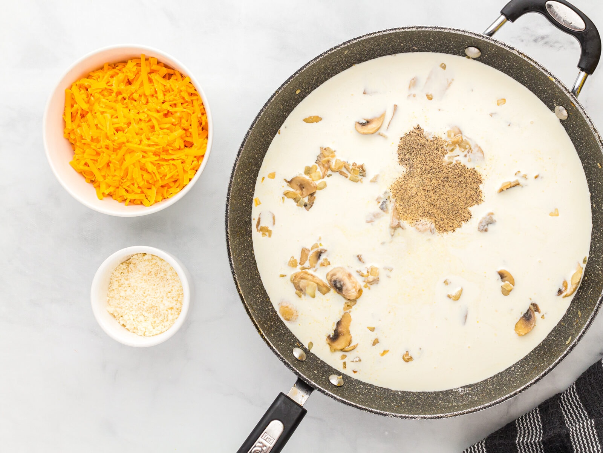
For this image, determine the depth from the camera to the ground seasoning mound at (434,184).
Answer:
The camera is 19.1 in from the ground seasoning mound at (434,184).
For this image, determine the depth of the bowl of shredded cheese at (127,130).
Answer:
The camera is 18.4 in from the bowl of shredded cheese at (127,130).
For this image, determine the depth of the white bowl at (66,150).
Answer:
The camera is 19.3 in from the white bowl at (66,150).
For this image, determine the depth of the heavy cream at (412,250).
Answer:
The camera is 19.4 in from the heavy cream at (412,250).
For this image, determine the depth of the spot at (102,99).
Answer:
The camera is 18.6 in from the spot at (102,99).
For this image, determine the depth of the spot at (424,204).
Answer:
The camera is 19.2 in from the spot at (424,204).
